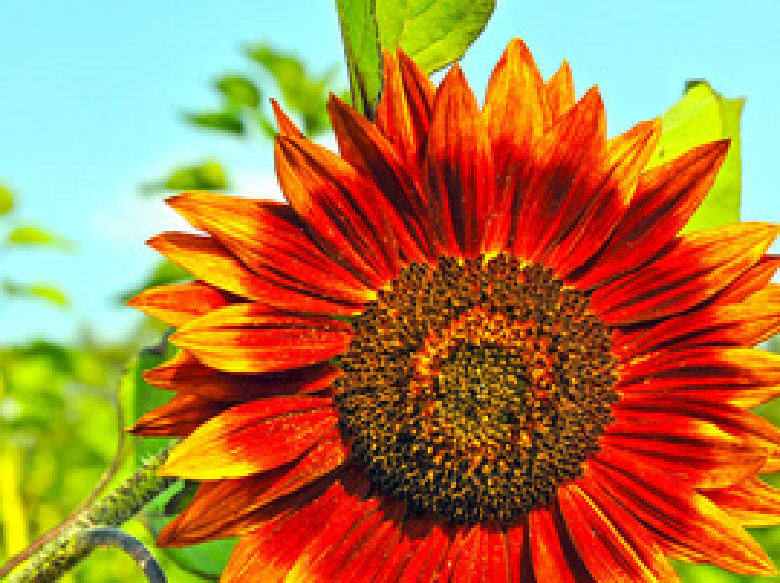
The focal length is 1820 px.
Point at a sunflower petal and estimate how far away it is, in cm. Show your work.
Position in the image: (270, 243)
Edges: (174, 197), (371, 295)
Span in the image = sqrt((371 - 174)**2 + (295 - 197)**2) = 220 px
True span ~ 4.6 cm
Distance from the camera = focal length * true span / span in the image = 1820 * 4.6 / 220 = 38.1 cm
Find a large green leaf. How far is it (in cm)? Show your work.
Position in the image: (700, 131)
Edges: (694, 82), (723, 223)
Span in the image = sqrt((723 - 694)**2 + (223 - 82)**2) = 144 px
True span ~ 3.2 cm
Distance from the camera = focal length * true span / span in the image = 1820 * 3.2 / 144 = 40.4 cm
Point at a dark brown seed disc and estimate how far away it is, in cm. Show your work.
Position in the image: (475, 388)
Edges: (348, 434), (608, 336)
Span in the image = sqrt((608 - 348)**2 + (434 - 336)**2) = 278 px
True span ~ 6.2 cm
Distance from the camera = focal length * true span / span in the image = 1820 * 6.2 / 278 = 40.6 cm
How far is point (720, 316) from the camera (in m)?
0.39
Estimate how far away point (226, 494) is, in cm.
37.8
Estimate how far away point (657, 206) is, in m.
0.39
